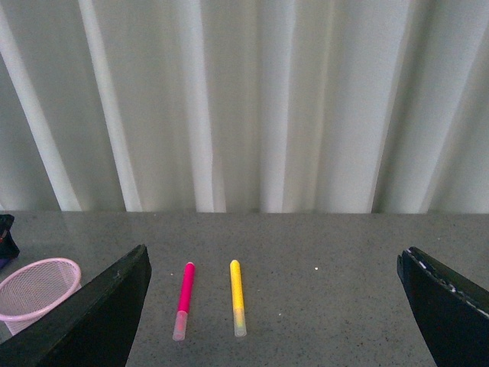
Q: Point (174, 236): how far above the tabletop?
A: 0.0 centimeters
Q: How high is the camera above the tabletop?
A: 36.0 centimeters
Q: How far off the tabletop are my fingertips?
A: 29.4 centimeters
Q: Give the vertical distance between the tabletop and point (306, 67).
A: 29.8 centimeters
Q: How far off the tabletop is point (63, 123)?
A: 20.4 centimeters
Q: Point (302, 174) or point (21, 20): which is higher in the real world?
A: point (21, 20)
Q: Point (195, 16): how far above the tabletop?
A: 37.7 centimeters
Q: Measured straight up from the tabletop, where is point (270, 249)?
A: 0.0 centimeters
